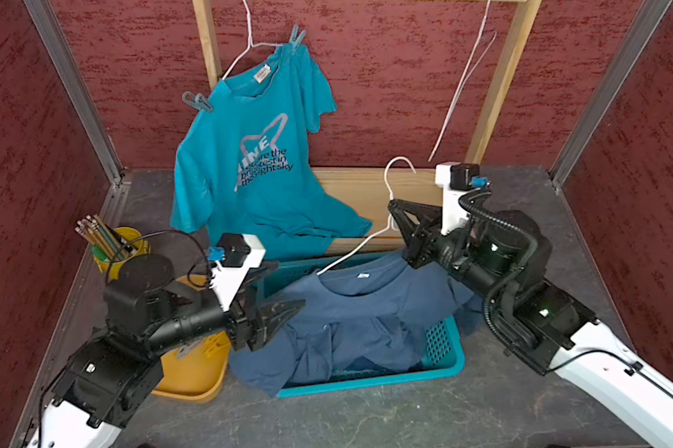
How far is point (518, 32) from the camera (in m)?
0.75
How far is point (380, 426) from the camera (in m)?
0.84
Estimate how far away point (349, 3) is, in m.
0.91
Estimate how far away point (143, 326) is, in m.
0.49
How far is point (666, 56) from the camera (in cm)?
90.0
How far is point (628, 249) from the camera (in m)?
1.00
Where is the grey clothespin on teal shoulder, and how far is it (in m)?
(199, 102), 0.711 m
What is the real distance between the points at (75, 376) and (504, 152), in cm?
109.8
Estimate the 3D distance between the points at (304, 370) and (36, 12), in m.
0.85
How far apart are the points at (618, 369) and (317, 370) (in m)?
0.49
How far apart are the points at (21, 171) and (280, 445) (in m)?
0.70
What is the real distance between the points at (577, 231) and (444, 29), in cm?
62.1
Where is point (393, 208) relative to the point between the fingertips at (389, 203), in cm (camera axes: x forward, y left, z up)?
-1.0, -0.4, -0.9
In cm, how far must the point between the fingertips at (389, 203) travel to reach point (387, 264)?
10.3
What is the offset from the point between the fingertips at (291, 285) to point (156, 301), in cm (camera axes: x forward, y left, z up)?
-14.7, 13.3, 0.5
